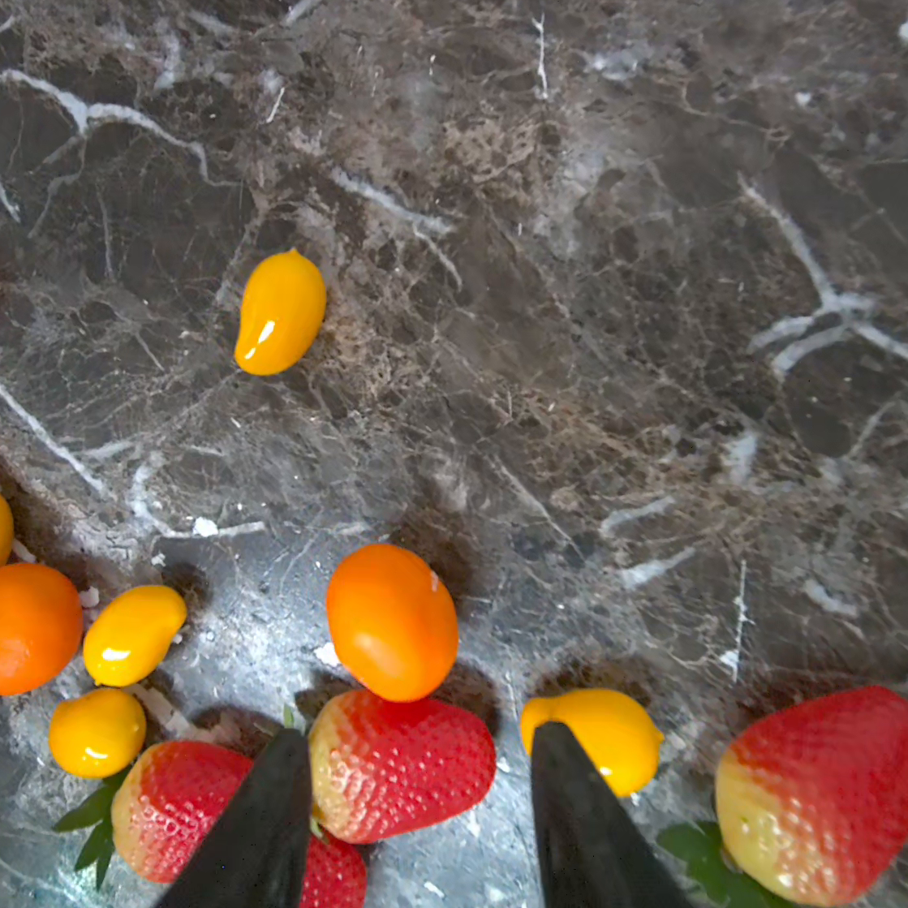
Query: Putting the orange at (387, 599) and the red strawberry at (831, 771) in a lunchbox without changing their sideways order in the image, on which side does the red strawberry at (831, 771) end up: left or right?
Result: right
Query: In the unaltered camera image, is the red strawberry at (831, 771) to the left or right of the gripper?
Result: right
